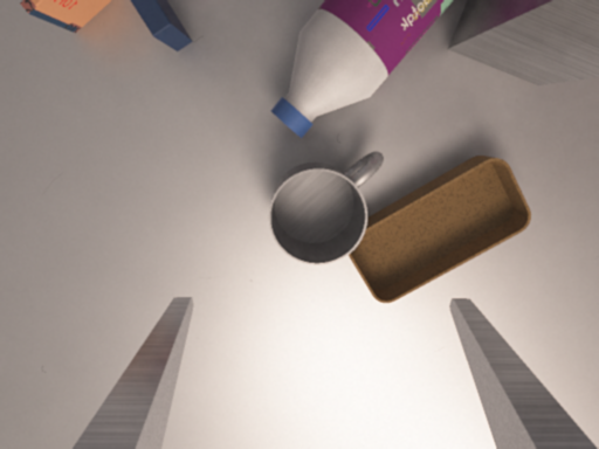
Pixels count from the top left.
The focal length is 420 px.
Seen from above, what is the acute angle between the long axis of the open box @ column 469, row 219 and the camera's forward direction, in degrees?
64

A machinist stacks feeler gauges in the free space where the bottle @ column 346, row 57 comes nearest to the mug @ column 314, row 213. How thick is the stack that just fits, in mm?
21

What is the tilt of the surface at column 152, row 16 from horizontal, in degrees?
0

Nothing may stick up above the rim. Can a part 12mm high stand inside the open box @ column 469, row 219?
Yes.

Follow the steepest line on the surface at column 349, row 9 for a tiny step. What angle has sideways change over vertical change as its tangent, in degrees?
63

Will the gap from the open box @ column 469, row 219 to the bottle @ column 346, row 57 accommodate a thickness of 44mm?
Yes.

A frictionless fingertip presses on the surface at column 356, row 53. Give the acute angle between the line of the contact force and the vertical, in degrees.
10

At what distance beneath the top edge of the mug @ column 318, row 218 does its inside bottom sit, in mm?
51

